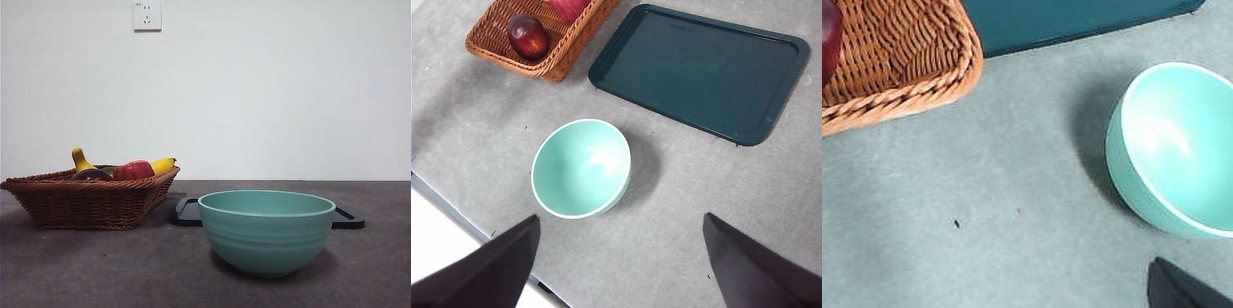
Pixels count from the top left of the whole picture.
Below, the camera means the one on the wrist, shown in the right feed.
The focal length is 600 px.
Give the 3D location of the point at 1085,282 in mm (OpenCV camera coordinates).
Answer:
(36, 80, 384)

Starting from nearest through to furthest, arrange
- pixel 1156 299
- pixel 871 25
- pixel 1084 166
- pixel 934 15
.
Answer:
pixel 1156 299 → pixel 934 15 → pixel 871 25 → pixel 1084 166

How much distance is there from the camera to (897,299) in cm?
33.0

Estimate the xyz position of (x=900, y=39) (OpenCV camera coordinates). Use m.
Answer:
(-0.079, -0.073, 0.373)

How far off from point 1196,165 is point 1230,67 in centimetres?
11.5

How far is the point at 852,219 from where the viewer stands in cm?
33.7

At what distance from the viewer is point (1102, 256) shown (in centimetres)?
39.7

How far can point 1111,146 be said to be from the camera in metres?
0.398

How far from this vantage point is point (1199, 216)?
421 mm

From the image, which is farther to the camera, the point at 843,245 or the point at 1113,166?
the point at 1113,166

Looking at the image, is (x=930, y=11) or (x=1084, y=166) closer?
(x=930, y=11)

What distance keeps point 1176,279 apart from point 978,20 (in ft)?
1.127

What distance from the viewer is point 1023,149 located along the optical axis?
40.6cm

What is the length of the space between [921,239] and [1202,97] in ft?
0.741

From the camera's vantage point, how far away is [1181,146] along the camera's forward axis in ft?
1.531

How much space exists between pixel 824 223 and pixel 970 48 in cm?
12.9

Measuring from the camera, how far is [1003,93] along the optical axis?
418 millimetres
